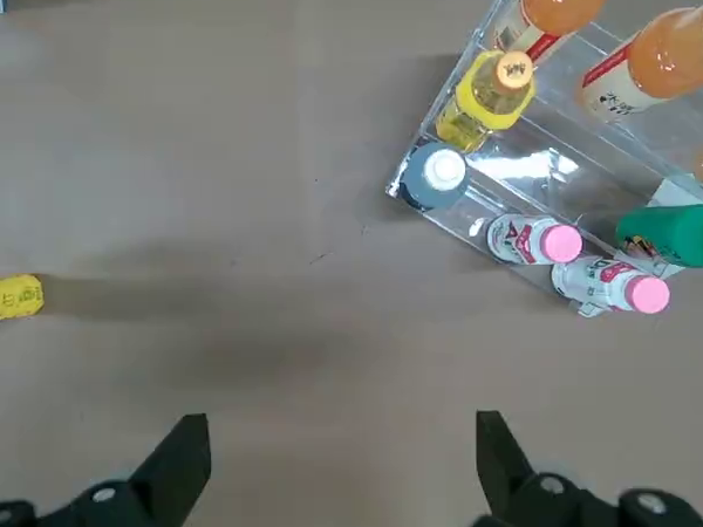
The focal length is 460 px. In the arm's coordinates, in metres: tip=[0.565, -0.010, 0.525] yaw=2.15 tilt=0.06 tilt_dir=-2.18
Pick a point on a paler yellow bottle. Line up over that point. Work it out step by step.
Paler yellow bottle: pixel (493, 93)
Spot straight below the gripper: (375, 271)
Offset right in the picture ≈ 0.103 m
Offset up in the picture ≈ 0.172 m
Picture right, in the arm's axes = (cos(yaw), sin(yaw)) = (cos(2.15), sin(2.15)) = (-0.547, 0.837)
Picture up, in the arm's axes = (-sin(yaw), cos(yaw)) = (-0.837, -0.547)
Move = offset right × picture right + offset up × picture up = 0.103 × (-0.547, 0.837) + 0.172 × (-0.837, -0.547) = (-0.200, -0.008) m
New position = tip + move = (0.565, -0.010) + (-0.200, -0.008) = (0.365, -0.018) m
Length of the move = √((-0.200)² + (-0.008)²) = 0.200 m
Lined up before moving (within 0.02 m)? 0.200 ≥ 0.02, so no
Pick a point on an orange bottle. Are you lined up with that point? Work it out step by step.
Orange bottle: pixel (681, 49)
Spot straight below the gripper: (375, 271)
Offset right in the picture ≈ 0.222 m
Offset up in the picture ≈ 0.187 m
Picture right, in the arm's axes = (cos(yaw), sin(yaw)) = (cos(2.15), sin(2.15)) = (-0.547, 0.837)
Picture up, in the arm's axes = (-sin(yaw), cos(yaw)) = (-0.837, -0.547)
Move = offset right × picture right + offset up × picture up = 0.222 × (-0.547, 0.837) + 0.187 × (-0.837, -0.547) = (-0.278, 0.084) m
New position = tip + move = (0.565, -0.010) + (-0.278, 0.084) = (0.287, 0.074) m
Length of the move = √((-0.278)² + 0.084²) = 0.290 m
Lined up (within 0.02 m)? 0.290 ≥ 0.02, so no
